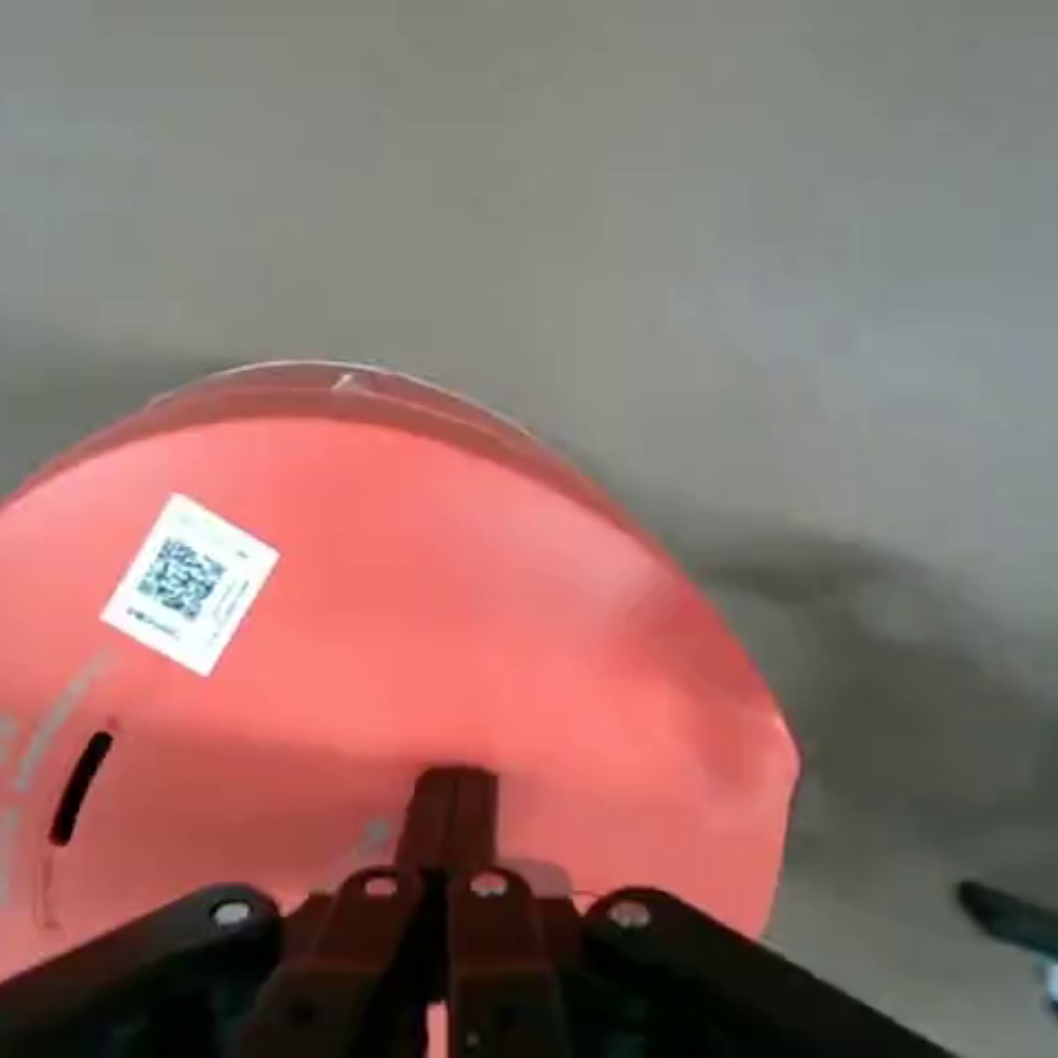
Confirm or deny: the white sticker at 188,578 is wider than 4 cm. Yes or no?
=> no
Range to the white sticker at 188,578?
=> about 145 mm
